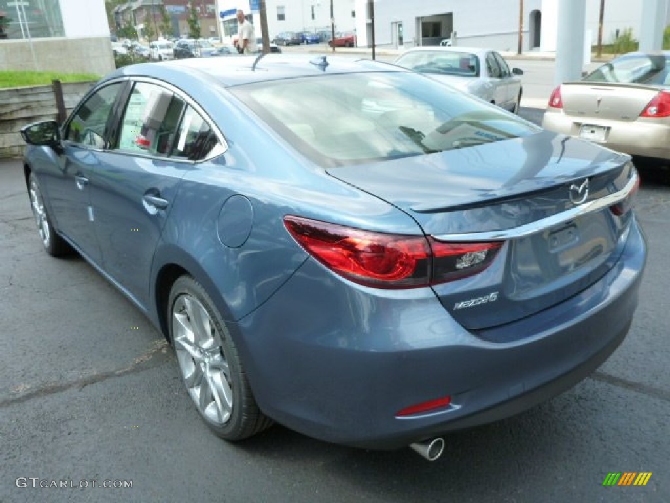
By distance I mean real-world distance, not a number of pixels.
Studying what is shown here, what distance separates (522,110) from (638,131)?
7956 millimetres

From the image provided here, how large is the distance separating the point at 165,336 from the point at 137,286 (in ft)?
1.10

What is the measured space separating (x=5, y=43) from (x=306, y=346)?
1696cm

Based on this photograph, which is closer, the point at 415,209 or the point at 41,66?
the point at 415,209

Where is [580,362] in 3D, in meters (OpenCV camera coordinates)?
(0.90, 0.40, 2.29)

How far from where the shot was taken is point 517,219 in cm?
209

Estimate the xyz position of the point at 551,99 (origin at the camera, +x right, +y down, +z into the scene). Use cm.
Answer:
(261, -184, 759)

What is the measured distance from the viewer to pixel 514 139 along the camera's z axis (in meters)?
2.81

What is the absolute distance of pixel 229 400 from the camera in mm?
2633

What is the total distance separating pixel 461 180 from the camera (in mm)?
2213

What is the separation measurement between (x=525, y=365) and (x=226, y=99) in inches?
64.7

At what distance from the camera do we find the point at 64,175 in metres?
4.18

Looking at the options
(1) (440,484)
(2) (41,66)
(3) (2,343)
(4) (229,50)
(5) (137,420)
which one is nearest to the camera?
(1) (440,484)

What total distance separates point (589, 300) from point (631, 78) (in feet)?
19.5

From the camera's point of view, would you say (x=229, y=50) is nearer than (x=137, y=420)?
No

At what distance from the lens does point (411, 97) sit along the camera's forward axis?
315 cm

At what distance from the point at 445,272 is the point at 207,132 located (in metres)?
1.32

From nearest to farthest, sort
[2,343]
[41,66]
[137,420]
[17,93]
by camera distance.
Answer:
[137,420], [2,343], [17,93], [41,66]

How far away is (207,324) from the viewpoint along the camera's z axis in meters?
2.65

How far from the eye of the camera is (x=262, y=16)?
1878cm

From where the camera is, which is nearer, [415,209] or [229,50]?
[415,209]

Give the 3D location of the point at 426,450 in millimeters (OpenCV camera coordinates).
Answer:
(311, 677, 2146)

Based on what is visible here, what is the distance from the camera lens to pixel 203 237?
2.48 meters
